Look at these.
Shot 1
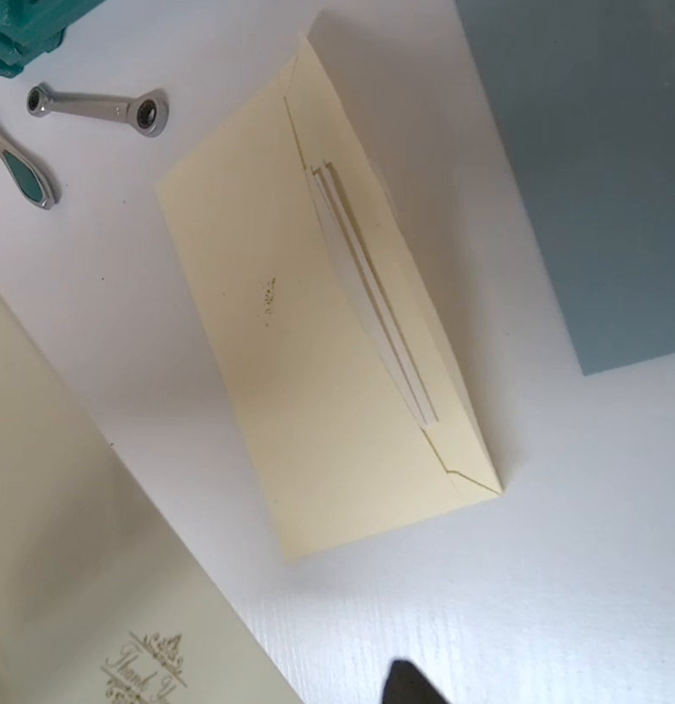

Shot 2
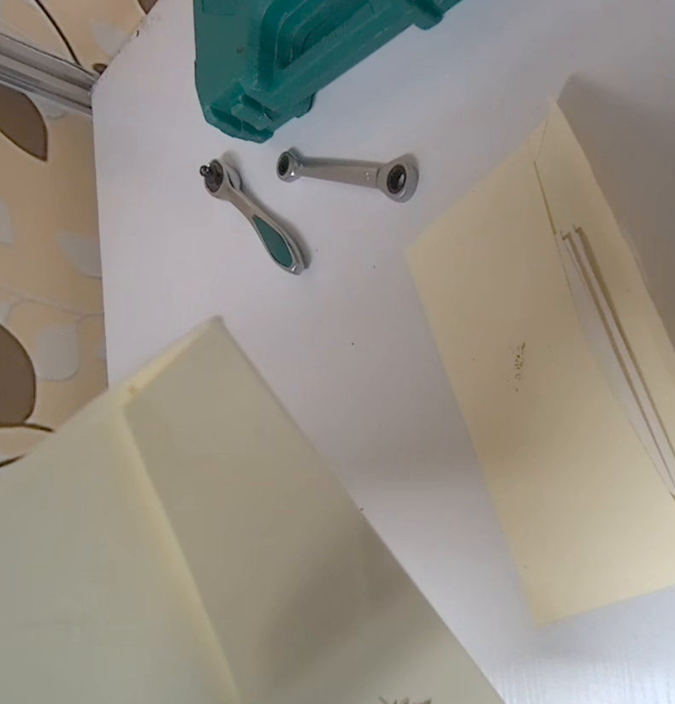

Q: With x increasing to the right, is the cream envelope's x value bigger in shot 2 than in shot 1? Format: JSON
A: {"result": "yes"}
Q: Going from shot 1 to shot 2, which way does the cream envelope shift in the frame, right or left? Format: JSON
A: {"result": "right"}
